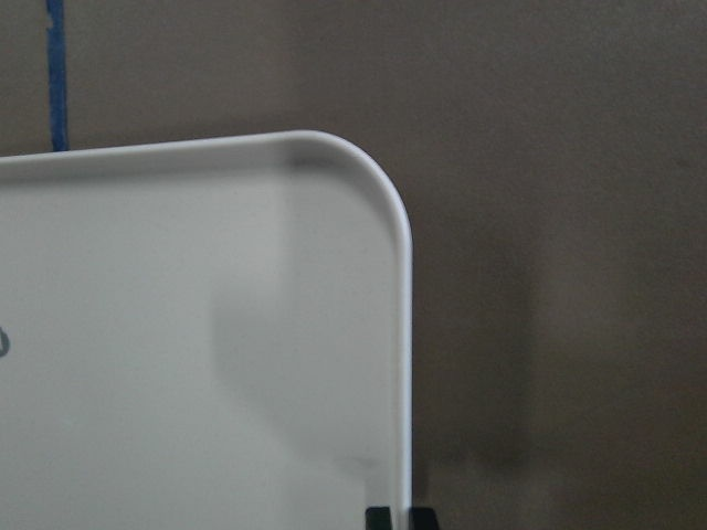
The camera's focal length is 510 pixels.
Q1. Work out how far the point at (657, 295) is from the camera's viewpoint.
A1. From where the picture was taken, the point at (657, 295) is about 15.0 cm away.

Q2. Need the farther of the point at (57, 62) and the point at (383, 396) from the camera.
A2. In this photo, of the point at (57, 62) and the point at (383, 396), the more distant one is the point at (57, 62).

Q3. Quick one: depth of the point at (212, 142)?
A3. The photo places the point at (212, 142) at a depth of 18.8 cm.

